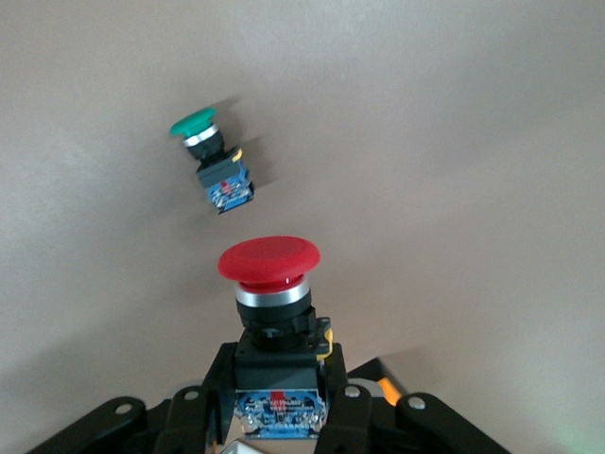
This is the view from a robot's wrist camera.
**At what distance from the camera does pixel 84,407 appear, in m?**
roughly 0.430 meters

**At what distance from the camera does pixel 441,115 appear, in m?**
roughly 0.307 meters

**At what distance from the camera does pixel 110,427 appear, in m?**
roughly 0.099 meters

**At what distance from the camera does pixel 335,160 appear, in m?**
roughly 0.320 meters

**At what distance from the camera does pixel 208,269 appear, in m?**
roughly 0.360 meters

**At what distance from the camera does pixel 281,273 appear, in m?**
roughly 0.138 meters

